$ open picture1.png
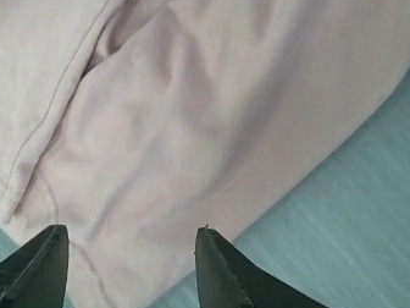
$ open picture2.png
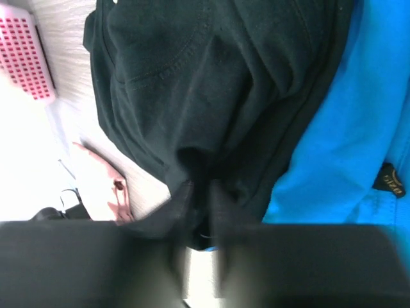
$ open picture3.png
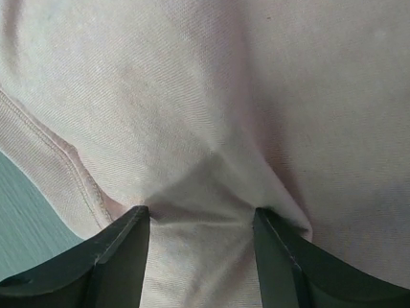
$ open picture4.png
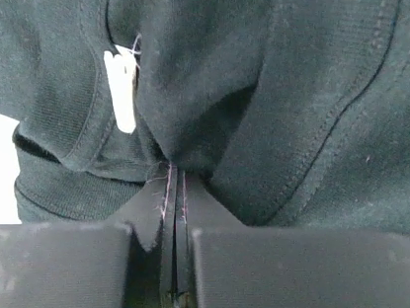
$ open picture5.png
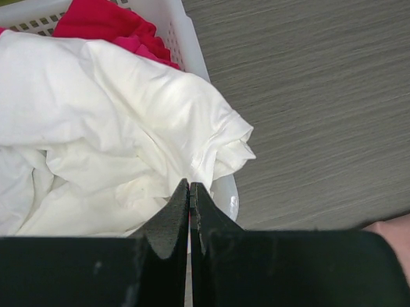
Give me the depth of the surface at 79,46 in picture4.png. 13 centimetres
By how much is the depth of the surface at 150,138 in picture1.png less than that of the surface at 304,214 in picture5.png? 9 centimetres
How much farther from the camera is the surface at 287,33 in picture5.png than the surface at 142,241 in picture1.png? 12 centimetres
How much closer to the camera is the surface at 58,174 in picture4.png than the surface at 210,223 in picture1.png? 11 centimetres
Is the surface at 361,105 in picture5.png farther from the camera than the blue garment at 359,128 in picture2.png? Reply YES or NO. YES
